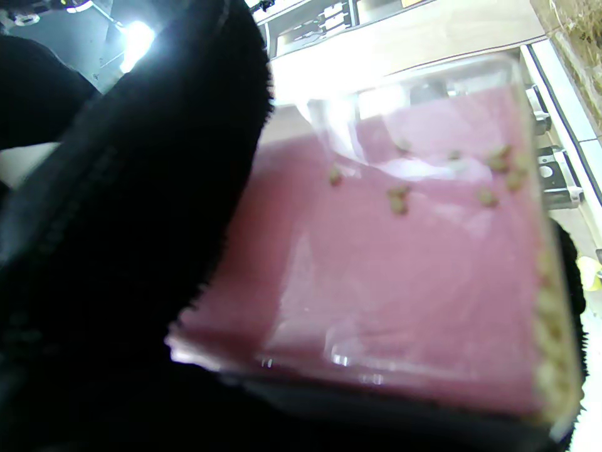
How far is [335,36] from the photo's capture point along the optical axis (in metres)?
0.85

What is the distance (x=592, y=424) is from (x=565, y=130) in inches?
17.34

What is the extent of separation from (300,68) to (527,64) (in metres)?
0.47

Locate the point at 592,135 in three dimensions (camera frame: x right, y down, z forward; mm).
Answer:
(454, -140, 513)

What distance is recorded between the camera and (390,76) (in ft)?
2.29

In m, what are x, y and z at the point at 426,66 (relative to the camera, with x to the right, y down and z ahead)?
(0.251, -0.317, 0.679)

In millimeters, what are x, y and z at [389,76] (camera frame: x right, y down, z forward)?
(182, -306, 700)

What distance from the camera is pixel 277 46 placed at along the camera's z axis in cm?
91.2

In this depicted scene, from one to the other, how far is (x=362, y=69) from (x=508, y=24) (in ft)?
0.97

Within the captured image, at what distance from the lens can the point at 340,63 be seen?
775 mm

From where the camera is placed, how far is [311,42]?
0.86 metres

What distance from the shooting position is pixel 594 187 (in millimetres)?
482

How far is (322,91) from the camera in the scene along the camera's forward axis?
0.74 metres

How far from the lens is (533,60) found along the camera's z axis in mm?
620

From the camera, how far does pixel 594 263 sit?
1.413 ft

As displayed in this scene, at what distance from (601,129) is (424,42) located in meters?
0.40
